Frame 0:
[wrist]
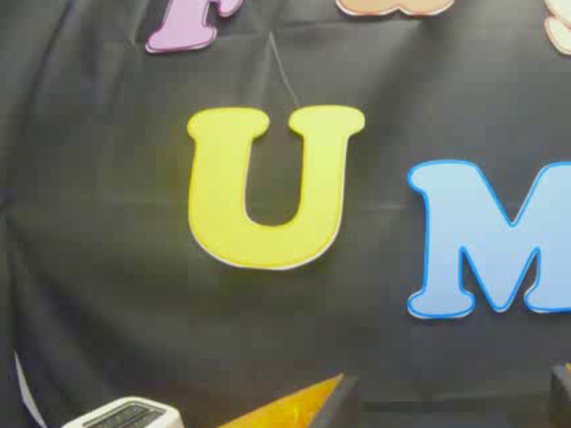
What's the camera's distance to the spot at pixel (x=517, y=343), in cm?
Around 64.2 cm.
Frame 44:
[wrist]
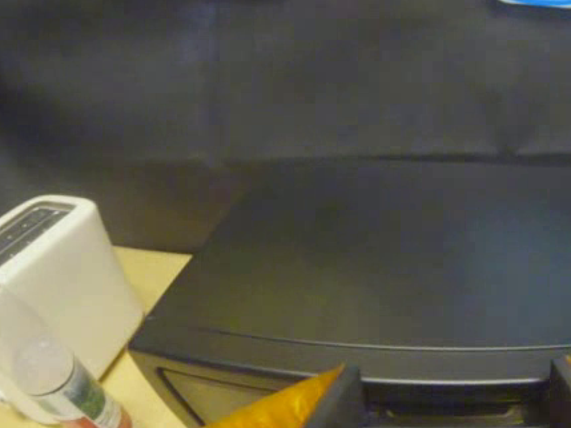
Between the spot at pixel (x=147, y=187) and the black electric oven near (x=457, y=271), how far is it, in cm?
Best guess: 47.2 cm.
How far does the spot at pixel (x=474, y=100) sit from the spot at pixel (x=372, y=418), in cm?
Straight line: 35.8 cm.
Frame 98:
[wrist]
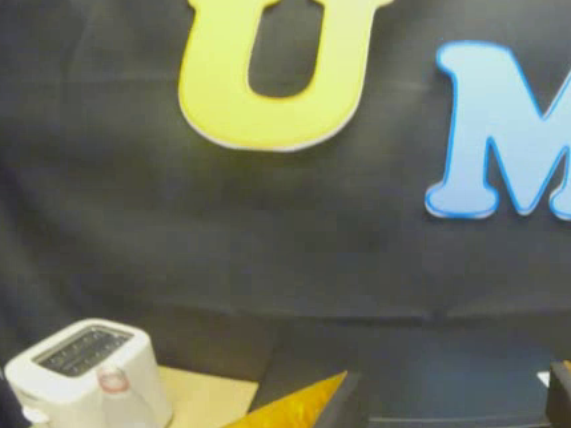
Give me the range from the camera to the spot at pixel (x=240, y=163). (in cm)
The camera is 65.4 cm from the spot at pixel (x=240, y=163).
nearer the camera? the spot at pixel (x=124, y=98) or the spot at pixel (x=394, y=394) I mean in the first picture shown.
The spot at pixel (x=394, y=394) is the nearer one.
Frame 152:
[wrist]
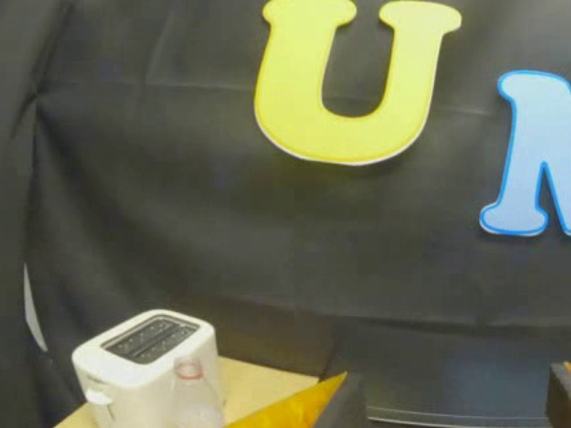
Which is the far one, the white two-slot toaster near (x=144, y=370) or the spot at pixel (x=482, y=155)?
The spot at pixel (x=482, y=155) is deeper.
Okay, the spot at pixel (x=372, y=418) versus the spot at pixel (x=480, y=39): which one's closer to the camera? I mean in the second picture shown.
I'd say the spot at pixel (x=372, y=418).
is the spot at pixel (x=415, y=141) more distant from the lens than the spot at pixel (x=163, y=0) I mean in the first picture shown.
No
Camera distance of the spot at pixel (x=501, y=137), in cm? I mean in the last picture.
That's 60.6 cm.
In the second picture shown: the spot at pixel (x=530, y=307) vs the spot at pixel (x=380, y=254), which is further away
The farther one is the spot at pixel (x=380, y=254).
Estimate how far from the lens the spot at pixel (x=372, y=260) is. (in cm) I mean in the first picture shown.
Approximately 72.6 cm.
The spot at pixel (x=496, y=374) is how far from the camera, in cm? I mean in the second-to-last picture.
Around 39.4 cm.
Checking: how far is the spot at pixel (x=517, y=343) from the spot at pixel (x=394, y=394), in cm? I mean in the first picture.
Straight line: 24.8 cm.
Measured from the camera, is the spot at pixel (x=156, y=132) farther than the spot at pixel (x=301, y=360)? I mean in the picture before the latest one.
Yes
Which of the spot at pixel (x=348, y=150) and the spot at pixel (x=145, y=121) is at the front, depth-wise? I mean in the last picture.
Looks like the spot at pixel (x=348, y=150).
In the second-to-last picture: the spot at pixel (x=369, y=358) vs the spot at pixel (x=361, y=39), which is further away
The spot at pixel (x=361, y=39), it's more distant.
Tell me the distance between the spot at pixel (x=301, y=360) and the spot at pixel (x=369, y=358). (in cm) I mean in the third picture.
roughly 7.8 cm
